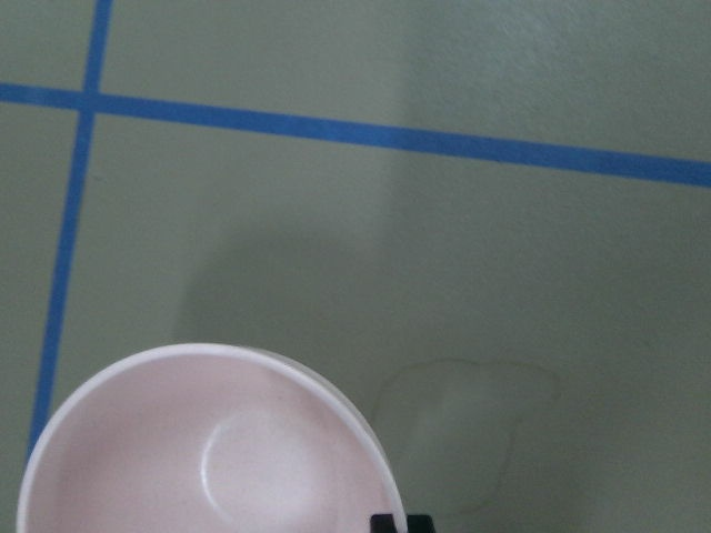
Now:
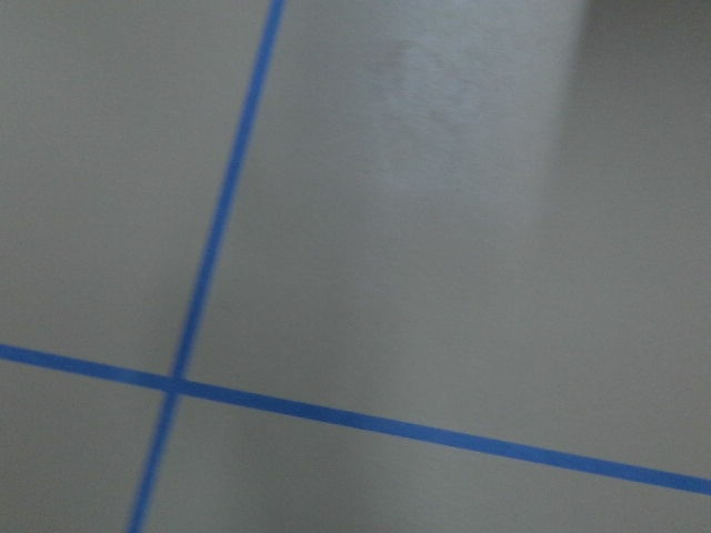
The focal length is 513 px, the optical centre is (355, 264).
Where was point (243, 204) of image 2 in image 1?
out of view
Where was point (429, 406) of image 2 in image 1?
[488, 124]
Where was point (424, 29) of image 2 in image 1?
out of view
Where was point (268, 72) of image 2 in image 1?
out of view
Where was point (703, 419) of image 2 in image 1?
out of view
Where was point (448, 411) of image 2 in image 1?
[518, 127]
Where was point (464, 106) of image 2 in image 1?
out of view
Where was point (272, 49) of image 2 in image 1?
out of view
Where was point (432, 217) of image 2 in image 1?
out of view
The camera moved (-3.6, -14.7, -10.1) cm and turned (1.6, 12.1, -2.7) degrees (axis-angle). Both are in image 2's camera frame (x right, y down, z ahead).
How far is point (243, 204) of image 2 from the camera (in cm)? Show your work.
Match in image 1: out of view, so can't triangulate
Estimated depth ≈ 34.1 cm
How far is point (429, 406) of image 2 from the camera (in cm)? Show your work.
Match in image 1: (488, 124)
Lens distortion: small
Corrected for the turn = (488, 124) rotated by (-1.6, -12.1, 2.7) degrees = (382, 147)
Shift in y = 147 - 406 = -259 px
Pixels from centre = 147 - 264 = -117 px
Depth = (focal length · move down - pixels from centre · move ahead) / shift = (513 · (-14.7) - (-117) · (-10.1)) / (-259) = (-7541.1 - 1181.7) / (-259) = -8722.8 / (-259) = 33.7 cm
